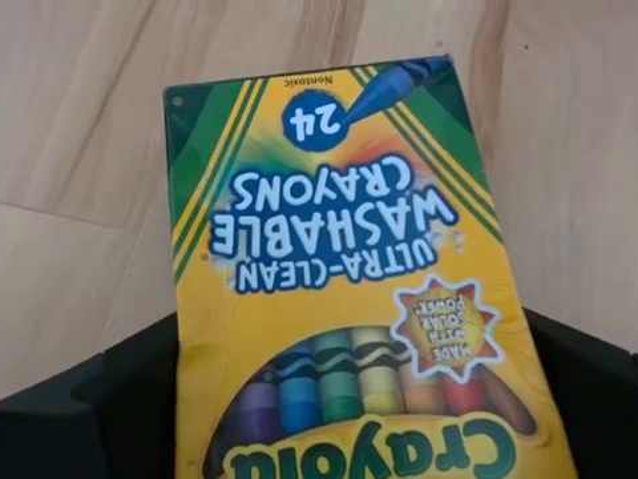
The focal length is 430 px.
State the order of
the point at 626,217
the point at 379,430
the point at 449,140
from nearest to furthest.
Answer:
the point at 379,430
the point at 449,140
the point at 626,217

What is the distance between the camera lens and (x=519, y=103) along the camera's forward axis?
0.439ft

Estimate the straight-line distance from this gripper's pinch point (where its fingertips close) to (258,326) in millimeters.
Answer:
31

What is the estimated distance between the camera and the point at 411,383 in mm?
81

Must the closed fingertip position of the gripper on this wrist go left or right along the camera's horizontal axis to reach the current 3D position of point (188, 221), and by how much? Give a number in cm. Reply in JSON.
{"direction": "left", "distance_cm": 3.6}

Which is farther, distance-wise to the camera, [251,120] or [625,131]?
[625,131]

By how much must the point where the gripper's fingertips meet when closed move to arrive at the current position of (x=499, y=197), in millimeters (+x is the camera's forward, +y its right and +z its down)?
(14, 43, -31)

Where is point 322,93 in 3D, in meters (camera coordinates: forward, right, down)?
(0.102, 0.001, -0.034)

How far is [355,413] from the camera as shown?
79 mm

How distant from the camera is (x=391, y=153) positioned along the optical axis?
9.8 centimetres

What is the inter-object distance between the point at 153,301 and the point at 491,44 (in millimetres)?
130

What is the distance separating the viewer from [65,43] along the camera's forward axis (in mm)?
140

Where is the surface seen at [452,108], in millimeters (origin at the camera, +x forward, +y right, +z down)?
(101, 31, -30)

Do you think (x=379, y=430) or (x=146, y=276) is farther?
(x=146, y=276)

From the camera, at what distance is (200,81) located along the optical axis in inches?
5.34

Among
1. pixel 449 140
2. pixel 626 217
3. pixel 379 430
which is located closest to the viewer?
pixel 379 430

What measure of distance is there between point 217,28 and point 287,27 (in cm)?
2.4

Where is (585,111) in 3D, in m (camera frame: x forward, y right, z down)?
(0.133, 0.081, -0.039)

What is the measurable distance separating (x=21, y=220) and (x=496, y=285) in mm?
126

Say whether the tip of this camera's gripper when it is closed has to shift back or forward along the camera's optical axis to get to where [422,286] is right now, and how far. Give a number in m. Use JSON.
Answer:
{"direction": "back", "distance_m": 0.021}

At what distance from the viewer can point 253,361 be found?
8.3 cm

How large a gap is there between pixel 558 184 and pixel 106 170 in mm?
131

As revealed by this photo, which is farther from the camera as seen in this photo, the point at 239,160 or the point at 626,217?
the point at 626,217

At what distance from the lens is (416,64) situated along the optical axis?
105 mm

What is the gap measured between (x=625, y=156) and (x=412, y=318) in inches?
3.61

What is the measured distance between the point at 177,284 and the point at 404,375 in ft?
0.16

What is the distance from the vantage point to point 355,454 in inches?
3.00
